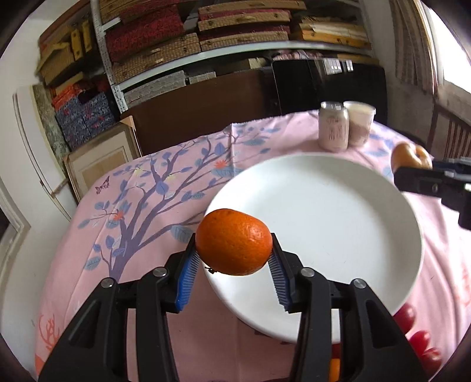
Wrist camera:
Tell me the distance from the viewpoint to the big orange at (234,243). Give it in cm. 8.8 centimeters
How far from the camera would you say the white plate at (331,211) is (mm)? 203 millimeters
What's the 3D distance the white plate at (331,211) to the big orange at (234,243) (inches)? 6.6 inches
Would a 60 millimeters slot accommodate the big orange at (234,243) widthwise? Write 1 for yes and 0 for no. 1
